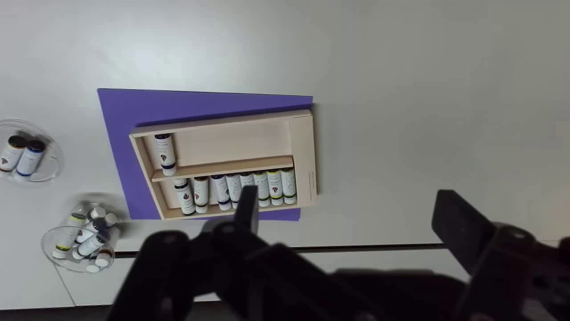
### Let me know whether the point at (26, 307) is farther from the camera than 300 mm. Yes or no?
Yes

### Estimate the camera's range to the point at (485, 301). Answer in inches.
About 3.0 in

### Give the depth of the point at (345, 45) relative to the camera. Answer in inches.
About 19.1 in

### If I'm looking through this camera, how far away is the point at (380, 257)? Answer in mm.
About 736 mm

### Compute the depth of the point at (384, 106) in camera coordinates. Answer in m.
About 0.540 m

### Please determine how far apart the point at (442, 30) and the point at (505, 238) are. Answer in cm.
About 45.7 cm

